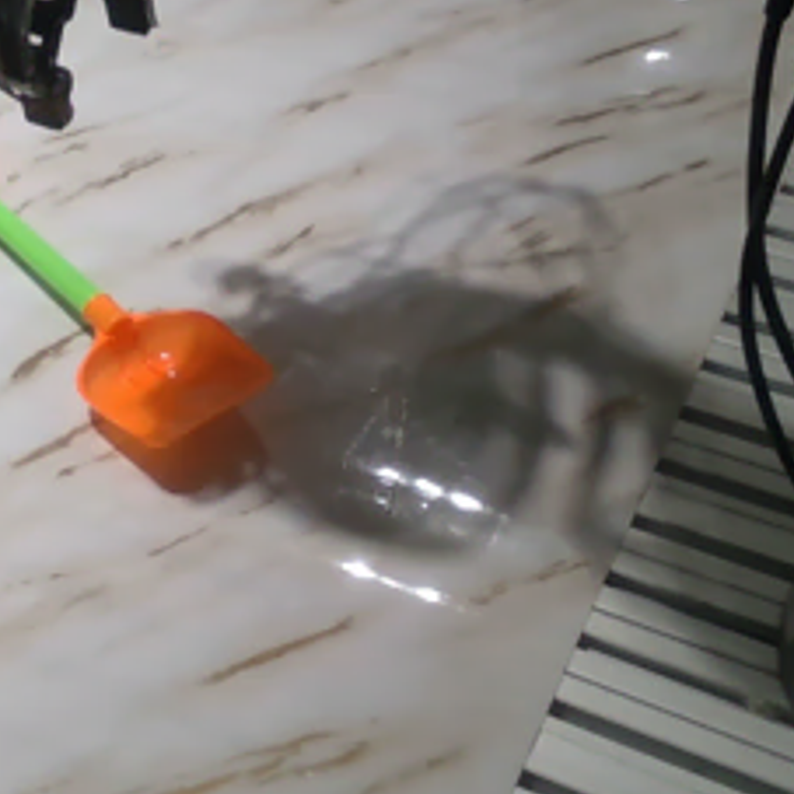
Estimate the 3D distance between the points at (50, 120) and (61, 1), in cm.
6.5
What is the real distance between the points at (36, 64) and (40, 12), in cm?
2.4
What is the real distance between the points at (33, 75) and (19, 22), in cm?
3.8
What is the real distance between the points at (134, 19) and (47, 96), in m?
0.093
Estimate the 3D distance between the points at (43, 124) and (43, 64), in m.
0.036
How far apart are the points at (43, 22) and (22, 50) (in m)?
0.021
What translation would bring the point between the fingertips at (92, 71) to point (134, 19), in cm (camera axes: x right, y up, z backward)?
2.0, 3.2, -2.1
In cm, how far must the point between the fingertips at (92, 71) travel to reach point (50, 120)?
4.9
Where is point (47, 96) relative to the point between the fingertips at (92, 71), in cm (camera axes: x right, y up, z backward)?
-1.6, -2.1, 4.6
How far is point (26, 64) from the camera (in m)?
0.752
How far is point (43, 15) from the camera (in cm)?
75.7
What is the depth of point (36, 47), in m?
0.760
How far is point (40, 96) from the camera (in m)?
0.782
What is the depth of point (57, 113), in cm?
79.3
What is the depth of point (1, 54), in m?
0.752
